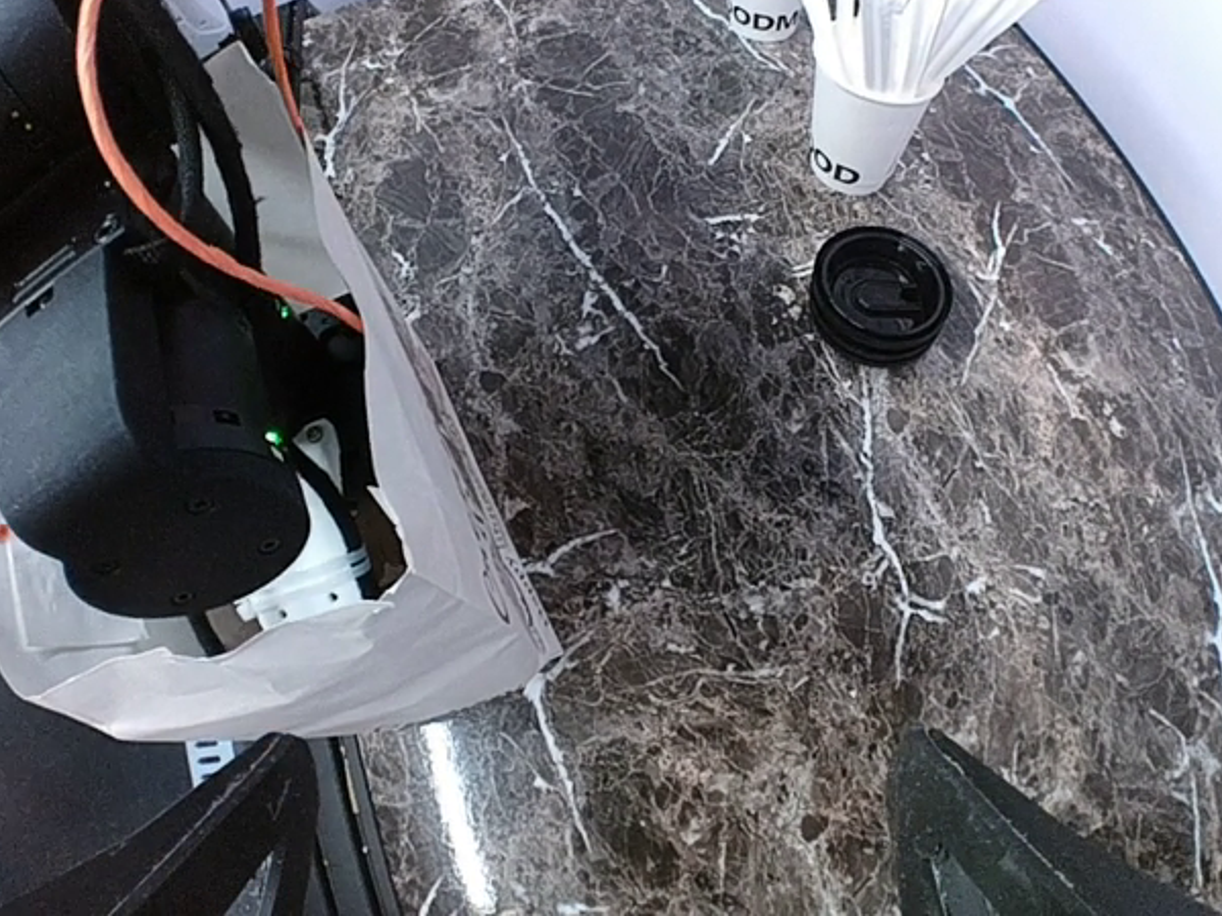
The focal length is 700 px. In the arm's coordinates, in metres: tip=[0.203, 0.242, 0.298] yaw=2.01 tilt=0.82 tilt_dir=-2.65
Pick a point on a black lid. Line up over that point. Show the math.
Black lid: pixel (884, 292)
Where the gripper would land: (632, 715)
Offset right in the picture ≈ 0.164 m
Offset up in the picture ≈ 0.243 m
Picture right, in the arm's axes = (cos(yaw), sin(yaw)) = (cos(2.01), sin(2.01)) = (-0.425, 0.905)
Picture up, in the arm's axes = (-sin(yaw), cos(yaw)) = (-0.905, -0.425)
Move = offset right · picture right + offset up · picture up = 0.164 · (-0.425, 0.905) + 0.243 · (-0.905, -0.425) = (-0.290, 0.045) m
Target = tip + move = (0.203, 0.242) + (-0.290, 0.045) = (-0.087, 0.287) m
Length of the move = √((-0.290)² + 0.045²) = 0.293 m
Lined up before the move (within 0.02 m)? 0.293 ≥ 0.02, so no
